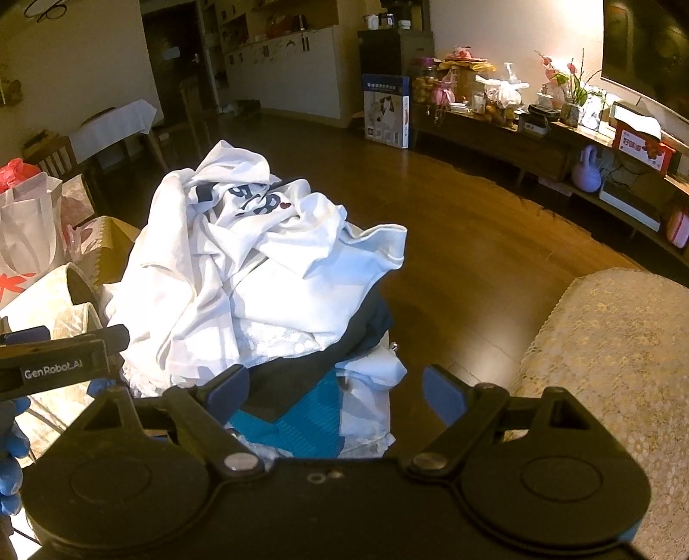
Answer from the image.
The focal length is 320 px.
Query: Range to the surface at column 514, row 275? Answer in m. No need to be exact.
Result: About 1.22 meters.
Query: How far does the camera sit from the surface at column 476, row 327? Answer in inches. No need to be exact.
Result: Depth: 42 inches.
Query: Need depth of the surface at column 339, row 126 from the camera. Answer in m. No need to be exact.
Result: I'd say 2.84 meters.
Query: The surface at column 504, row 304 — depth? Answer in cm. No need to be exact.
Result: 112 centimeters.
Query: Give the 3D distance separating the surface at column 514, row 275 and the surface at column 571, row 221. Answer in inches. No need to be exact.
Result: Close to 26 inches.
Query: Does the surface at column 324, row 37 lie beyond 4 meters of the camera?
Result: nope
